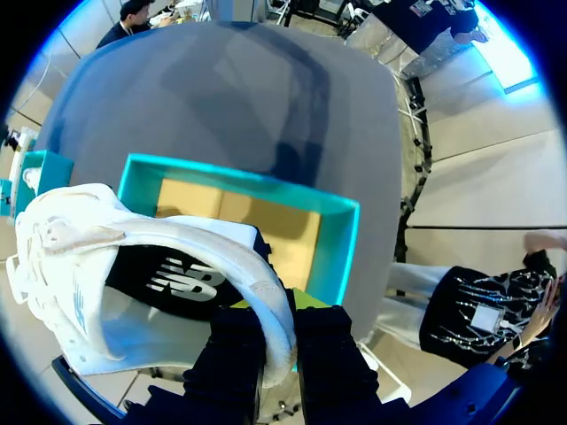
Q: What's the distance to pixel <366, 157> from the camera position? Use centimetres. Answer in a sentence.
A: Pixel <366, 157> is at a depth of 43.5 centimetres.
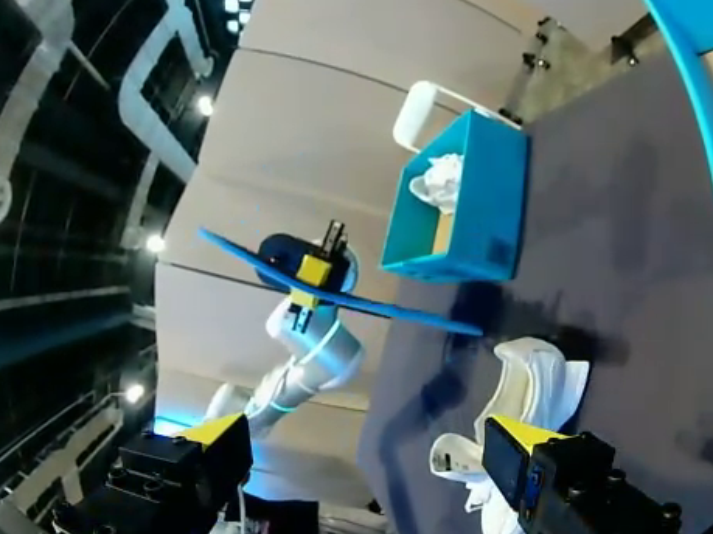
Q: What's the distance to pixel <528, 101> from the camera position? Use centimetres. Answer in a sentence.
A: Pixel <528, 101> is at a depth of 179.8 centimetres.
